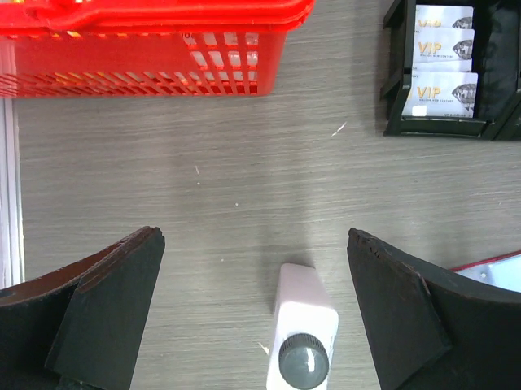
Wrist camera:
Operator: If you want to line up with the pale credit card at <440, 93>, is it a left or a right move?
Robot: Right
Operator: Compute the distance along the gripper's forward axis from the finger tips to the pale credit card at <440, 93>.
Robot: ~24.7 cm
Operator: How far should you strafe to line up with the white bottle?
Robot: Right 3.7 cm
